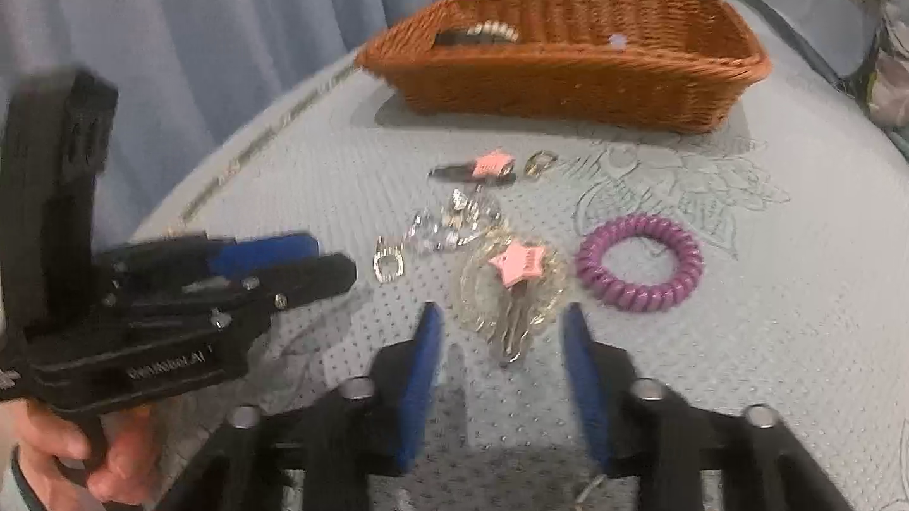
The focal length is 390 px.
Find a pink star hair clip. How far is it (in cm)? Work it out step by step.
Location: (519, 264)
Endpoints: (499, 276), (544, 247)
Span in pixels = √((544 − 499)² + (276 − 247)²) = 54 px
Physical span ≈ 2.2 cm
Depth = focal length × physical span ÷ span in pixels = 390 × 2.2 ÷ 54 = 15.9 cm
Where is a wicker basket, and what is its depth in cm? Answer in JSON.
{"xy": [569, 90], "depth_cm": 23.2}
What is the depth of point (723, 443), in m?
0.061
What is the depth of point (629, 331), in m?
0.143
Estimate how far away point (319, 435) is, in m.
0.061
